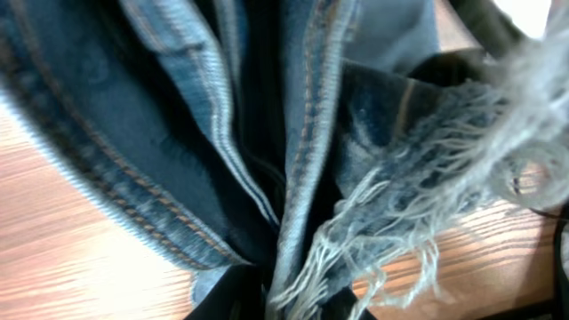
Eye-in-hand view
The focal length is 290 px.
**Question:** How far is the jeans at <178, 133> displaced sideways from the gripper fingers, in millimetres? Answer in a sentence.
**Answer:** The side-to-side move that centers the gripper on the jeans at <178, 133> is 87 mm to the left.

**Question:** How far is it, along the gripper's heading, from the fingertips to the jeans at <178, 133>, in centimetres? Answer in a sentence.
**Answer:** Looking down the gripper's axis, the fingertips are behind the jeans at <178, 133> by 15.1 cm.

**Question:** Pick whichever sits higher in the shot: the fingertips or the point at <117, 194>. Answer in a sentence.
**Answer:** The point at <117, 194> is higher in the shot.

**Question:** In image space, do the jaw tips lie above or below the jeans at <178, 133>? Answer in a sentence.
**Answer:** The jaw tips appear below the jeans at <178, 133> in the image.

